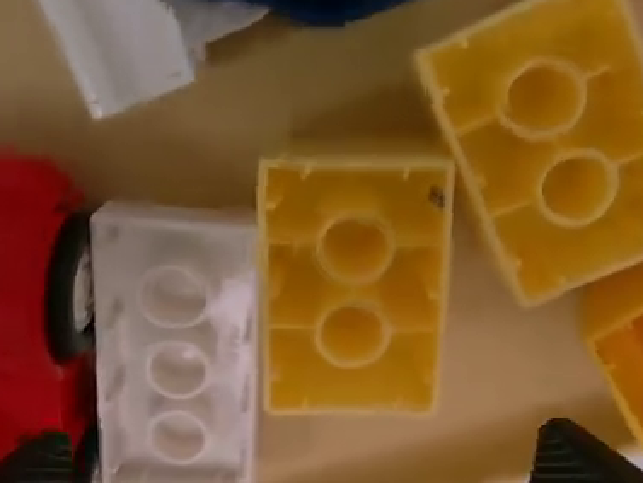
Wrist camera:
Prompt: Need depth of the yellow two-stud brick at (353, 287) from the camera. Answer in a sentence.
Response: I'd say 11.8 cm.

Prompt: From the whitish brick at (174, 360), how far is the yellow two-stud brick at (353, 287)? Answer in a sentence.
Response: It comes to 4.1 cm.

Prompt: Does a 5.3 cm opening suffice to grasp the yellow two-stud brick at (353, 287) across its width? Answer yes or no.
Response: Yes

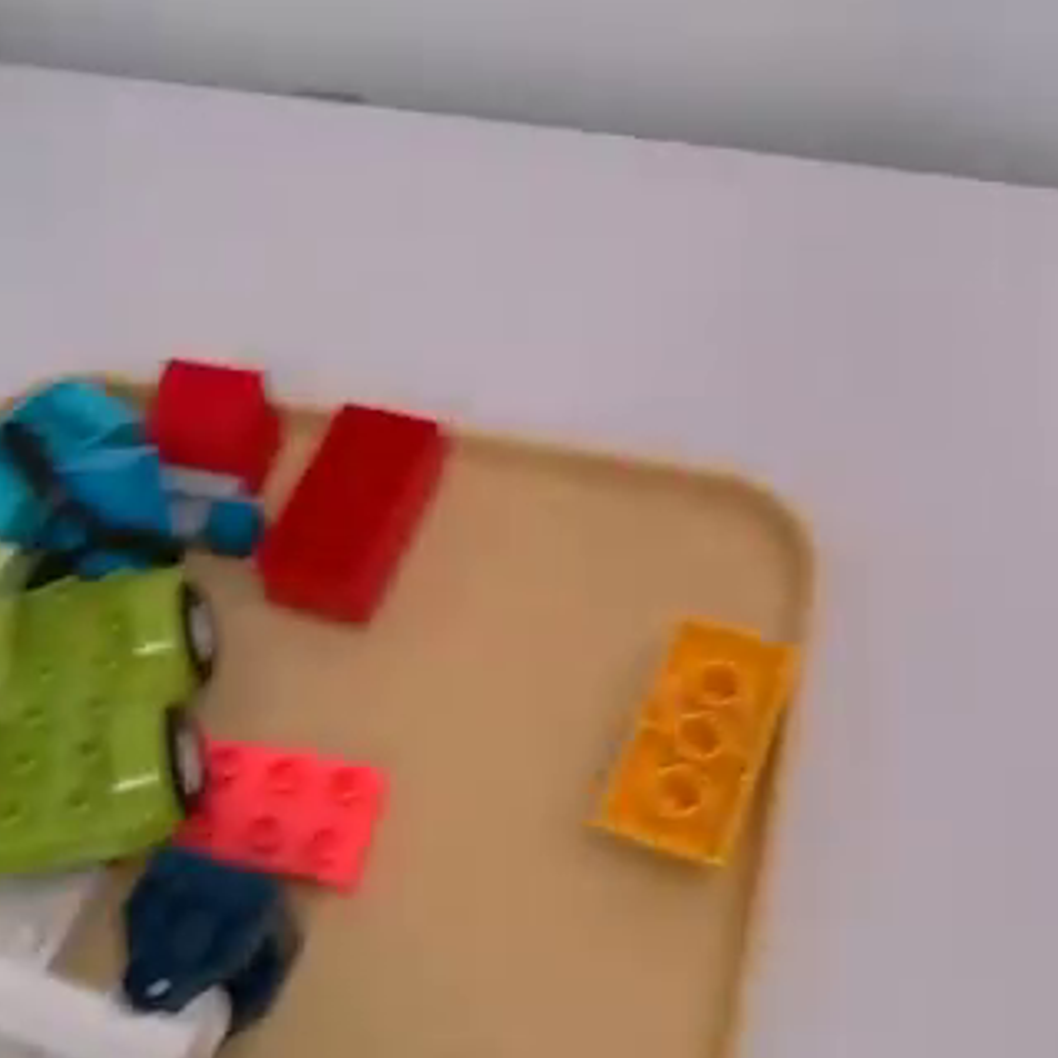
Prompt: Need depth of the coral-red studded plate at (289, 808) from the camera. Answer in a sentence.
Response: I'd say 32.6 cm.

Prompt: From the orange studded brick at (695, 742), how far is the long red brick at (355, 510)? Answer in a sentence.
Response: It comes to 11.9 cm.

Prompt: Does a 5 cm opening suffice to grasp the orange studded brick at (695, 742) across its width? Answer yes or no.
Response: Yes

